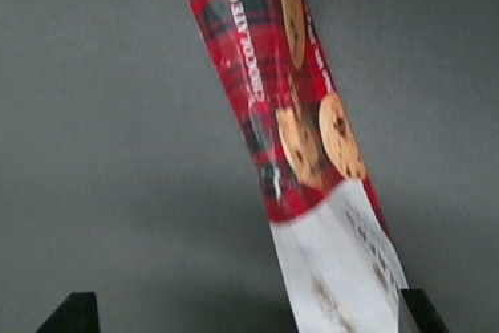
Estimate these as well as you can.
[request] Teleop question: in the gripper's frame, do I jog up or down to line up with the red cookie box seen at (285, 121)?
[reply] up
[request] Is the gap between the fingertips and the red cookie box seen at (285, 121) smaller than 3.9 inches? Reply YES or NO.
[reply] YES
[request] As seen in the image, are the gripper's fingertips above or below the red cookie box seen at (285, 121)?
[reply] below
